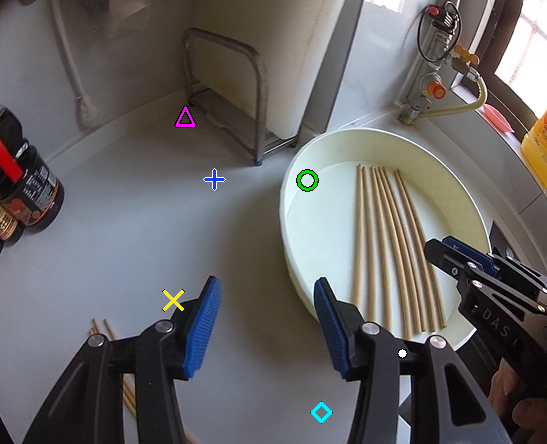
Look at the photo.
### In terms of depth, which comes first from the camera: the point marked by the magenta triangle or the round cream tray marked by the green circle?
round cream tray marked by the green circle

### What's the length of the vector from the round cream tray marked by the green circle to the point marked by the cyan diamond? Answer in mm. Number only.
279

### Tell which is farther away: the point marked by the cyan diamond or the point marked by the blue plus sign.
point marked by the blue plus sign

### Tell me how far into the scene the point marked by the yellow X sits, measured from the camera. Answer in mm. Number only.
233

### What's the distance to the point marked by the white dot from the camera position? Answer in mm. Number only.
66

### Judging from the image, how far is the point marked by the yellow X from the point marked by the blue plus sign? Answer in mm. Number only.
172

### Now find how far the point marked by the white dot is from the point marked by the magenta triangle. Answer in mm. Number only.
457

